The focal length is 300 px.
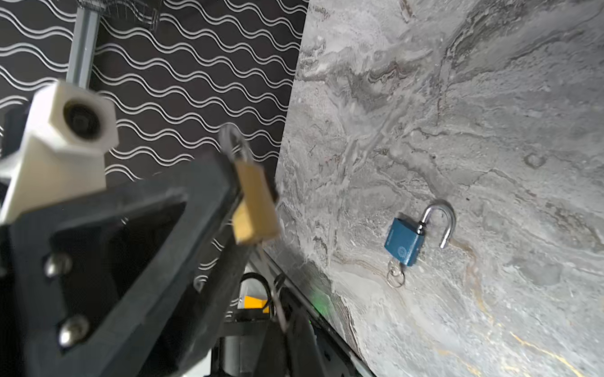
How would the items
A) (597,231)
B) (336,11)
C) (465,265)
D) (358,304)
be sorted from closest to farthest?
(597,231), (465,265), (358,304), (336,11)

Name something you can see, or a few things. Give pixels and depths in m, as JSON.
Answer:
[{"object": "blue padlock", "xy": [409, 242], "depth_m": 0.325}]

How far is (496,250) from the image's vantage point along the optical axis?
10.45 inches

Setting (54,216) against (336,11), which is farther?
(336,11)

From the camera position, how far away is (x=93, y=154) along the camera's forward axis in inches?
5.92

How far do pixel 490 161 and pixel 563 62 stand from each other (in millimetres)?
86

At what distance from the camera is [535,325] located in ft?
0.78

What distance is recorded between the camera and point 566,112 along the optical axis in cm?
23.0

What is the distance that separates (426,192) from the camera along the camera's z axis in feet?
1.07

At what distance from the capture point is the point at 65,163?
14.4 cm

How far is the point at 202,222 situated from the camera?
9.3 cm

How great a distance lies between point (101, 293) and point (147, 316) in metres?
0.03

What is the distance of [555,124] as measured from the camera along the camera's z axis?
0.24m

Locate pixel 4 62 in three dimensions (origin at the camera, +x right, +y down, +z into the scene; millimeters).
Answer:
(-475, -188, 444)

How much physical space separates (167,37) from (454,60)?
0.51 metres

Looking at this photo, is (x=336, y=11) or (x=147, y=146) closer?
(x=336, y=11)

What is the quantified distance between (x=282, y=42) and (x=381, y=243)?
0.50 m

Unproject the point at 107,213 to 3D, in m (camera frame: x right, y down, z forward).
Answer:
(-0.066, 0.008, 0.100)
